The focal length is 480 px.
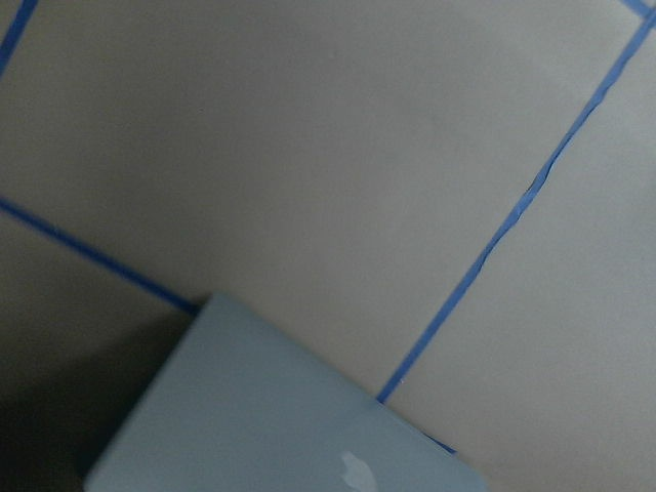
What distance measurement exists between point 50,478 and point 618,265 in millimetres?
534

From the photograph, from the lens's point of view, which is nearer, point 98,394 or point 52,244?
point 52,244

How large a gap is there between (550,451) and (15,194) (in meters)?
0.516

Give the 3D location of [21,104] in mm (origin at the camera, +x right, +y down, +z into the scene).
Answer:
(-232, -109, 358)

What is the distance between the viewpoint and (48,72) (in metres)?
0.355

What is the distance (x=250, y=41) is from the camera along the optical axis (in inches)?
14.10

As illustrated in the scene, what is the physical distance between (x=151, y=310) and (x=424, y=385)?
0.246m

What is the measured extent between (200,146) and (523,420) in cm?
37.3

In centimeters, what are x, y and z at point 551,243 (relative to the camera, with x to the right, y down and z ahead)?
(18.9, -0.4, 40.4)

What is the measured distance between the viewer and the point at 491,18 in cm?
36.4

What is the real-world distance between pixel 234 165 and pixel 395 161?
0.128 meters

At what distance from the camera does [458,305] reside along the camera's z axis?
1.349 feet

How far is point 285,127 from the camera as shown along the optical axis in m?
0.373

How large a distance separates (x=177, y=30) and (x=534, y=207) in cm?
31.4

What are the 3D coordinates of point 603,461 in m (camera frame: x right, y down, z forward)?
(0.262, 0.203, 0.453)

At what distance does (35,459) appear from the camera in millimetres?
419

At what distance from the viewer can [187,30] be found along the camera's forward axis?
0.354 meters

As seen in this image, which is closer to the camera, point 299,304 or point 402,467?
point 402,467

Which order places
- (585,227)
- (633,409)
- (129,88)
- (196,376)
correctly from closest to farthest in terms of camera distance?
(196,376) → (129,88) → (585,227) → (633,409)

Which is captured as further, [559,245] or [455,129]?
[559,245]

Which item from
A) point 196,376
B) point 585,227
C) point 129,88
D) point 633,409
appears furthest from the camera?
point 633,409

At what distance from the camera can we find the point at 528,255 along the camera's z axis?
40.5 cm

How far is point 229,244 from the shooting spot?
0.389 m
